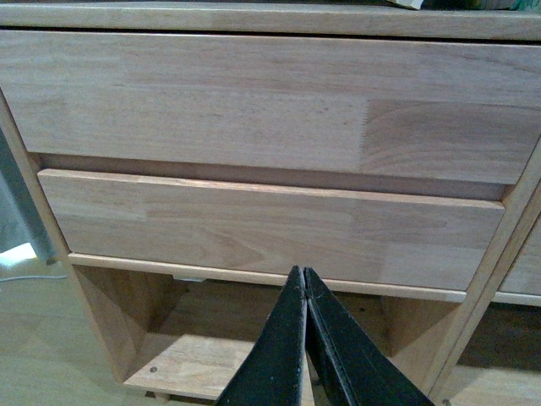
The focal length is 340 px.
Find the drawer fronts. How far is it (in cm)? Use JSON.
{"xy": [254, 228], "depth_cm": 40.9}
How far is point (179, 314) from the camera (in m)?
0.839
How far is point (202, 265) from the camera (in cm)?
45.6
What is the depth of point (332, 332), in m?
0.072
